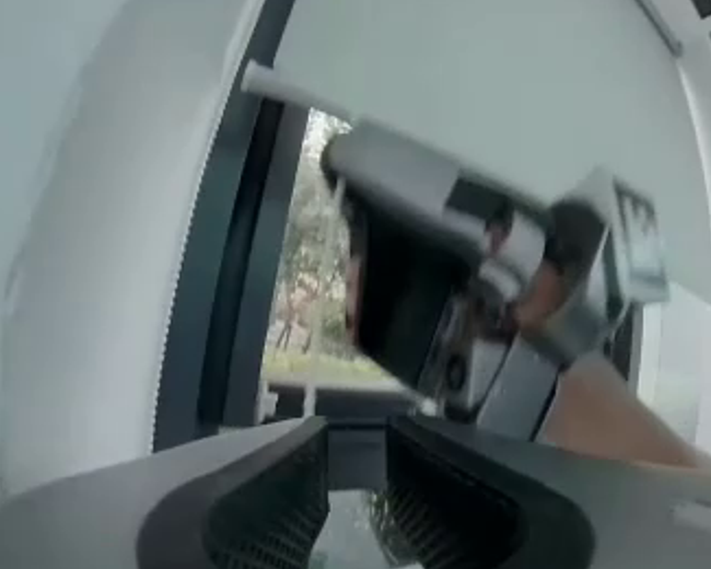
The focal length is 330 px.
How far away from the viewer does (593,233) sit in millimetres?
121

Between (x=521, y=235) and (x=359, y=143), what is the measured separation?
0.252 ft

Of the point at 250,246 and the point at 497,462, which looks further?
the point at 250,246

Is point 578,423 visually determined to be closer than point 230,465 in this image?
No

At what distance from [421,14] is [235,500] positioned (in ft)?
1.398

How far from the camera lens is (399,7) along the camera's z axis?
284mm

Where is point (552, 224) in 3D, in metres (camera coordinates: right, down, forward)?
(0.087, -0.026, 0.133)

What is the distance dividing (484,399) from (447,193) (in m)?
0.087

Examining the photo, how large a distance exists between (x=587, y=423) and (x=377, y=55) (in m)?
0.327

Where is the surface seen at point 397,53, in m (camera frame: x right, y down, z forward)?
(0.042, -0.225, 0.278)

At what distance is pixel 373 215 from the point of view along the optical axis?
15.6cm

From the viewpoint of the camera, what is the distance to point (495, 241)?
0.127 m

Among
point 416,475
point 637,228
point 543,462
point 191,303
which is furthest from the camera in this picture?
point 191,303

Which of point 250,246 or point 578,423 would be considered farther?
point 250,246

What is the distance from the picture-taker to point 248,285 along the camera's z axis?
11.97 inches

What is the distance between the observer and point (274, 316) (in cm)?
32.5

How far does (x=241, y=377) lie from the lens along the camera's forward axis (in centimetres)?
30.0

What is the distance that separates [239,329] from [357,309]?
172 millimetres

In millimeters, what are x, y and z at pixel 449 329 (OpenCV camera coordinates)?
(49, 24, 169)

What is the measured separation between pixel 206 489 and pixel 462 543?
0.065 m

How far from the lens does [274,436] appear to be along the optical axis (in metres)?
0.094

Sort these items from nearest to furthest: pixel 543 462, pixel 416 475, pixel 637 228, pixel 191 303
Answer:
pixel 543 462 → pixel 416 475 → pixel 637 228 → pixel 191 303

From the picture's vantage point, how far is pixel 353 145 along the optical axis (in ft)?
0.415
